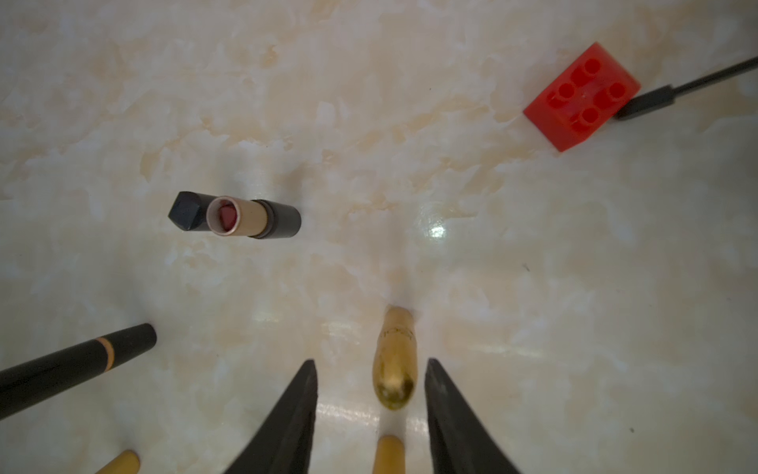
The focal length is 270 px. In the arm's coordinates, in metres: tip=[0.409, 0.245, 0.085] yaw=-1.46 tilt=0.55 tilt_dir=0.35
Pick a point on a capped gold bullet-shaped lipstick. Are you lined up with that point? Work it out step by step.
Capped gold bullet-shaped lipstick: pixel (395, 360)
Where the gripper would land: (374, 370)
Error right in the picture: about 0.008 m
Error up in the picture: about 0.002 m
Picture right, in the arm's axes = (cos(yaw), sin(yaw)) = (cos(-1.46), sin(-1.46)) = (0.111, -0.994)
Picture up, in the arm's axes = (-sin(yaw), cos(yaw)) = (0.994, 0.111)
Move = error right * picture right + error up * picture up = 0.008 * (0.111, -0.994) + 0.002 * (0.994, 0.111) = (0.003, -0.008) m
Goal = tip + move = (0.409, 0.245) + (0.003, -0.008) = (0.412, 0.237) m
Length of the move = sqrt(0.003^2 + (-0.008)^2) = 0.009 m
Lined up (within 0.02 m)? 0.009 < 0.02, so yes
